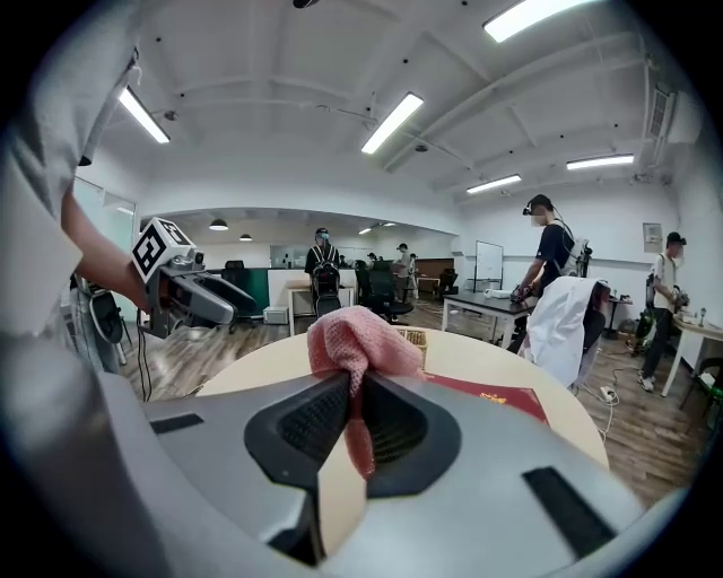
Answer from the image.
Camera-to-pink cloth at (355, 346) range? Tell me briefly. Estimated at 0.10 m.
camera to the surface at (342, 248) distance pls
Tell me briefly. The camera is 5.26 m from the surface at (342, 248).
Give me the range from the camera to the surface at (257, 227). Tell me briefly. Roughly 4.25 m.
